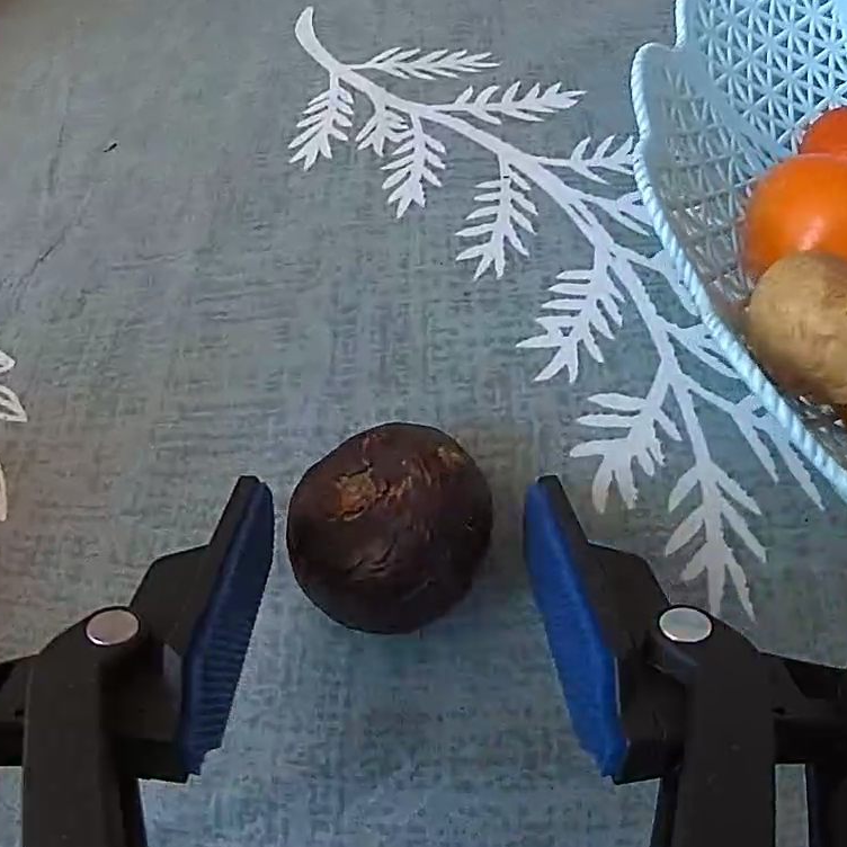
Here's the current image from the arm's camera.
[request] Am I right that the big dark fruit at (390, 522) is wider than 0.02m? (Y/N)
[reply] Y
[request] What depth would a depth sensor at the camera report for the big dark fruit at (390, 522)?
[reply] 0.105m
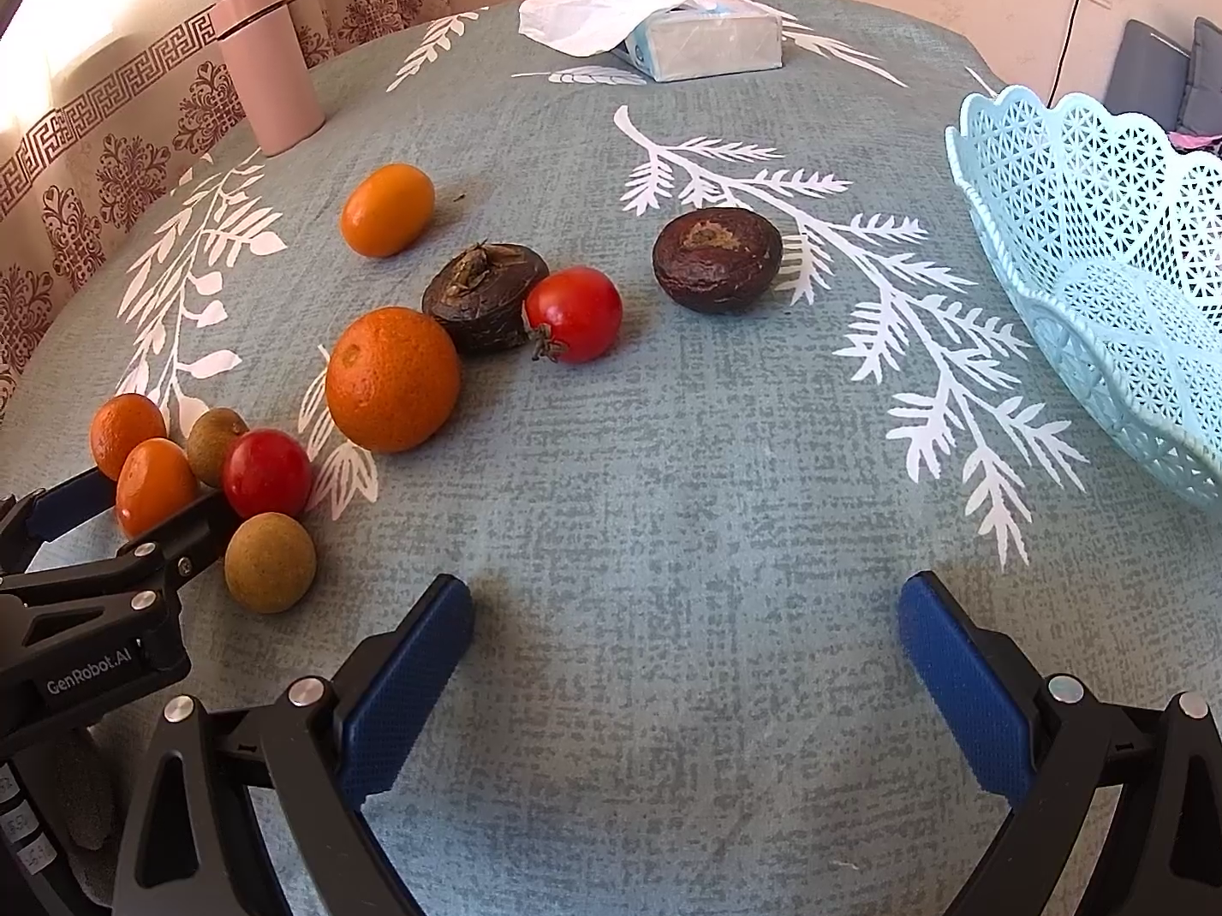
[request] Am I right that the dark fruit at (716, 259) is wider than 0.02m? (Y/N)
[reply] Y
[request] What depth would a depth sensor at the camera report for the dark fruit at (716, 259)?
[reply] 0.144m
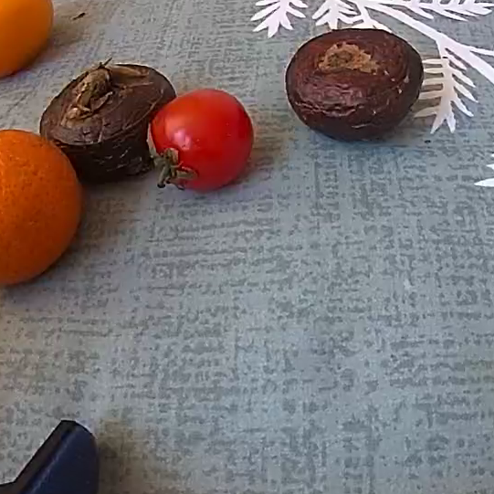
[request] What depth would a depth sensor at the camera report for the dark fruit at (352, 83)?
[reply] 0.145m
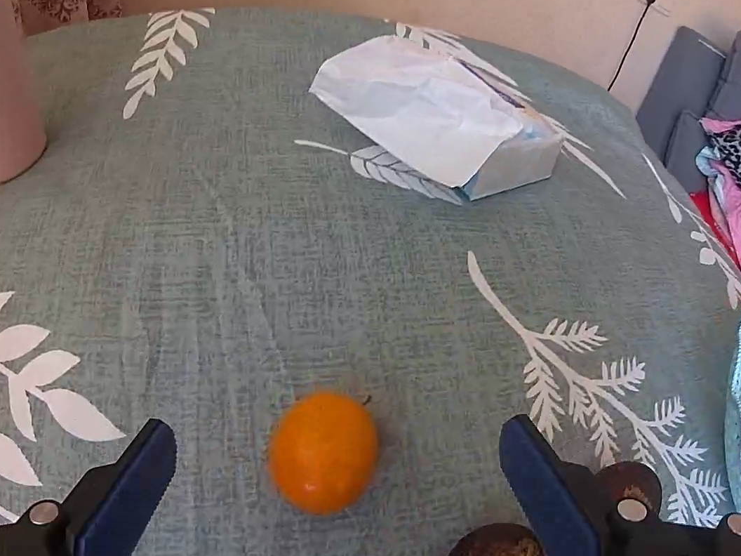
[request] What depth would a depth sensor at the camera report for the orange at (324, 444)?
[reply] 0.137m
